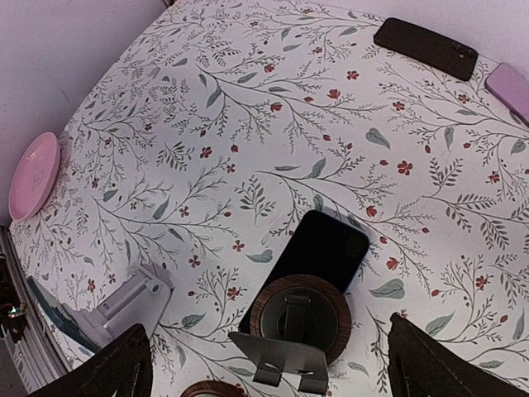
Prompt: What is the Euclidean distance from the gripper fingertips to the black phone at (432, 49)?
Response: Close to 397 millimetres.

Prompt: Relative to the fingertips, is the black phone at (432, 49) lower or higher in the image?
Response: In the image, the black phone at (432, 49) appears higher than the fingertips.

